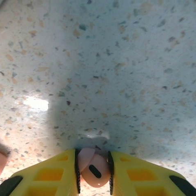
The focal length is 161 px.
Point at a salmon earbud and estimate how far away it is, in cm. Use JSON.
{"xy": [92, 166], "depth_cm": 7.9}
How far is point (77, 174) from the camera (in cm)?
7.5
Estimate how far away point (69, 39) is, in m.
0.067
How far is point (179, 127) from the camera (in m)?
0.085
